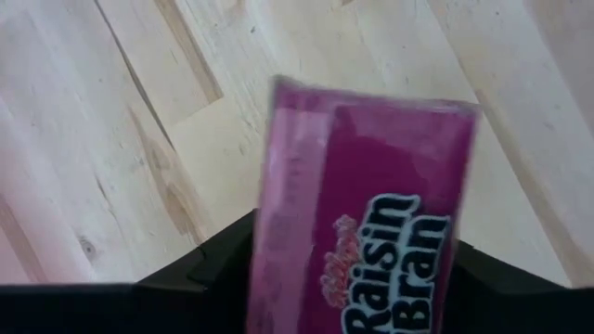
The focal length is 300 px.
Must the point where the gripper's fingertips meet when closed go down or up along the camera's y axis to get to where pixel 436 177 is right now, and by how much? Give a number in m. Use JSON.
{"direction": "up", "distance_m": 0.017}

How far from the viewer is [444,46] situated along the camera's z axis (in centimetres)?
17.3

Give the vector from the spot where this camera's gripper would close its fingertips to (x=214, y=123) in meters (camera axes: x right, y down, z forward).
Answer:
(-0.062, -0.047, 0.076)

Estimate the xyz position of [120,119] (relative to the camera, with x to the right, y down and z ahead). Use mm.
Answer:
(-114, -32, 189)

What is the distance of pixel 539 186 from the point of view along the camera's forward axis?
6.83 inches

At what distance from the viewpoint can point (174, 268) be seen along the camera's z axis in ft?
0.210

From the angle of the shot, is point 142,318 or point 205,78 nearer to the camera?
point 142,318

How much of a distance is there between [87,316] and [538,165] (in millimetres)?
215

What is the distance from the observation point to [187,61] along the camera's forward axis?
0.605ft

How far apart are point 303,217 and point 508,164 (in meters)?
0.166

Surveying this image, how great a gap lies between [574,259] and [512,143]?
77 mm

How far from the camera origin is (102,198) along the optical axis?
0.193 meters

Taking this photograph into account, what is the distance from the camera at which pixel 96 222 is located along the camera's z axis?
7.64 inches

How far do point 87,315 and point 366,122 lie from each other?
0.053 meters

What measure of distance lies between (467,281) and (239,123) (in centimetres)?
15.0

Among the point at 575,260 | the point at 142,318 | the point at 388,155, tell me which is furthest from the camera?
the point at 575,260

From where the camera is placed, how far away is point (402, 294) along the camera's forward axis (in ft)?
0.199

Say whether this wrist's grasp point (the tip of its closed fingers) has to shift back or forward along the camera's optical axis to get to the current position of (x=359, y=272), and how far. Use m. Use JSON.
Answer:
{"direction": "back", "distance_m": 0.049}

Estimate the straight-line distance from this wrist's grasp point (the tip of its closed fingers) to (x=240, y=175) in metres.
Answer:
0.091

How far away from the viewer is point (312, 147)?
0.061m

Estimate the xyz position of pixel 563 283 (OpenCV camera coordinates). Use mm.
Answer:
(156, 67, 175)

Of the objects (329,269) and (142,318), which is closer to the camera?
(142,318)

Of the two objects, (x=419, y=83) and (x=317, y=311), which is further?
(x=419, y=83)

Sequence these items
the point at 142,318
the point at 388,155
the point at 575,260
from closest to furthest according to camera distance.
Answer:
the point at 142,318
the point at 388,155
the point at 575,260

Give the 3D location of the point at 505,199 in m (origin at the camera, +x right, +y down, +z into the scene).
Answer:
(0.121, 0.018, 0.175)

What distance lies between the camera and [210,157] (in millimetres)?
187

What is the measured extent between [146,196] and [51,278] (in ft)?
0.289
